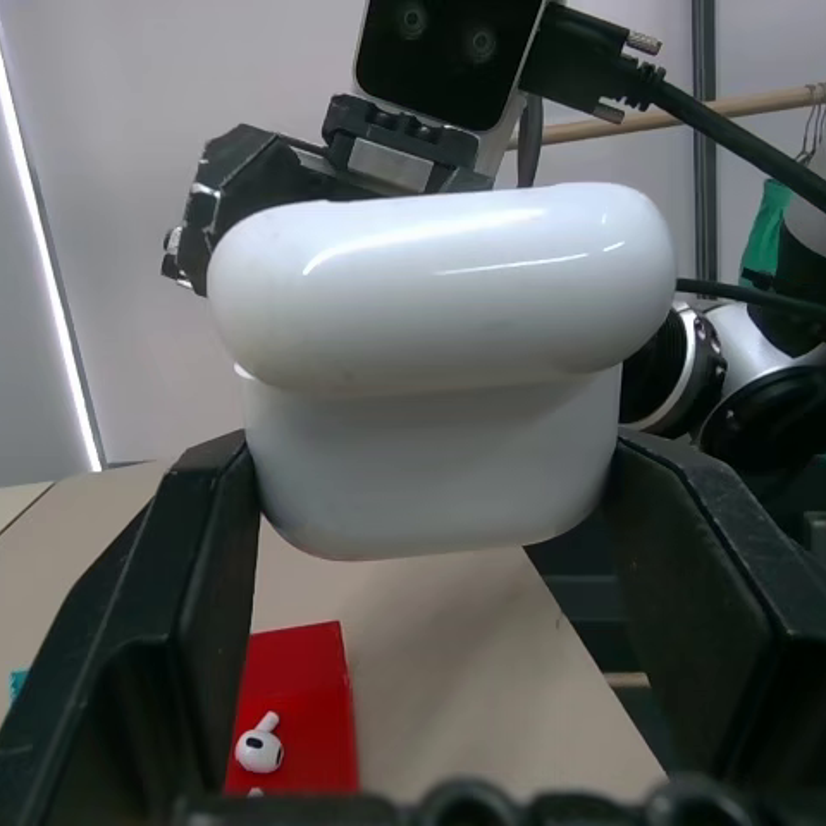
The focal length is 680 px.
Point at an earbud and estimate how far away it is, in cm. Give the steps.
Position in the image: (257, 752)
Edges: (250, 731), (281, 762)
Size in pixels = sqrt((281 - 250)^2 + (762 - 731)^2) = 44 px
Physical size ≈ 1.6 cm
Depth = focal length * physical size / size in pixels = 680 * 1.6 / 44 = 24.7 cm
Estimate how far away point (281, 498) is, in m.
0.087
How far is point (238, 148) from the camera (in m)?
0.129
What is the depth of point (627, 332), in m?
0.071
